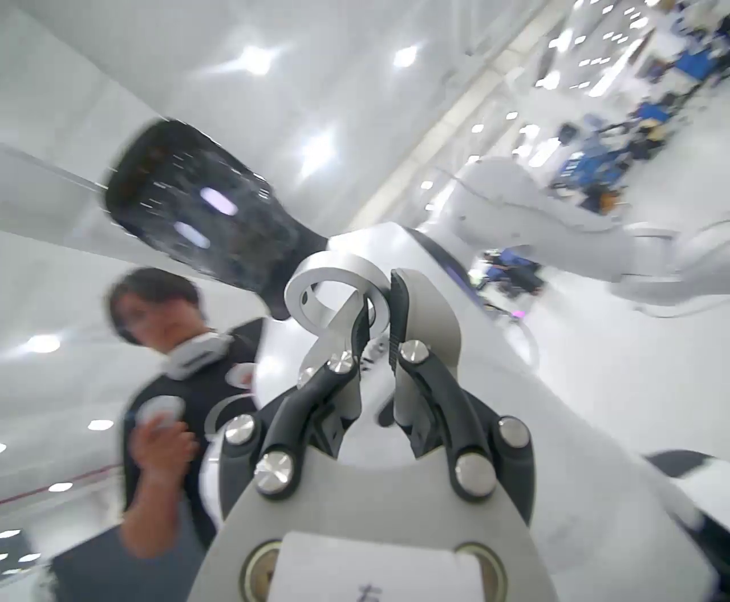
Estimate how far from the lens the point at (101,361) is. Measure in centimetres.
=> 305.0 centimetres.
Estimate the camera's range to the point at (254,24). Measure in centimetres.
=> 282.7 centimetres.
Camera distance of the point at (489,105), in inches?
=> 183.9 inches.
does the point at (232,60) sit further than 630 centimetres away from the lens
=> No.
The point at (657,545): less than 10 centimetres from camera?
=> No.
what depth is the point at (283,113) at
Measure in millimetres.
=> 3701 millimetres.
